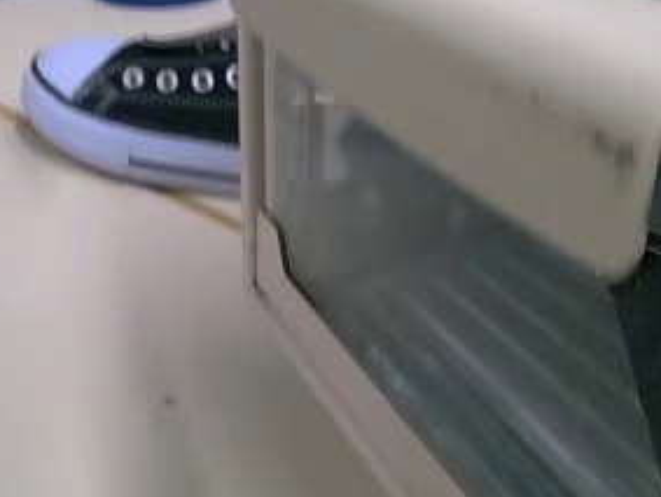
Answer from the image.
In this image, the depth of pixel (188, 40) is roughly 473mm.
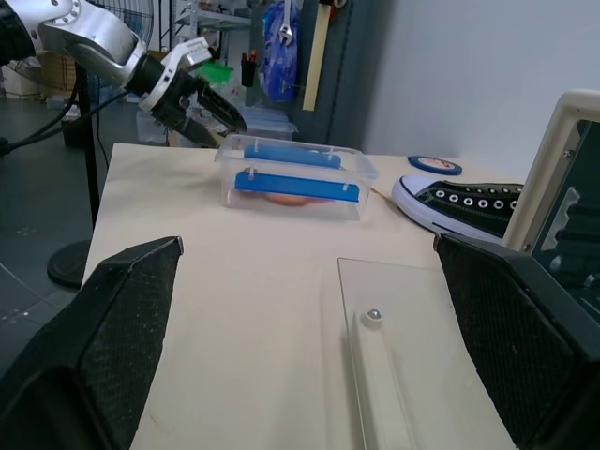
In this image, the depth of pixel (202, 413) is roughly 203mm.
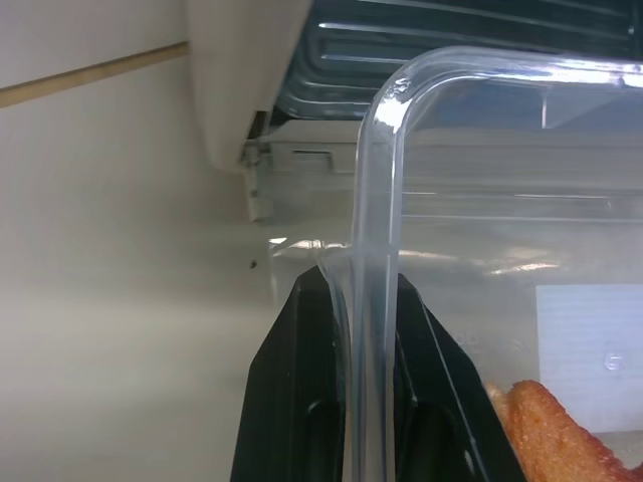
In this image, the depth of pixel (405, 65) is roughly 83mm.
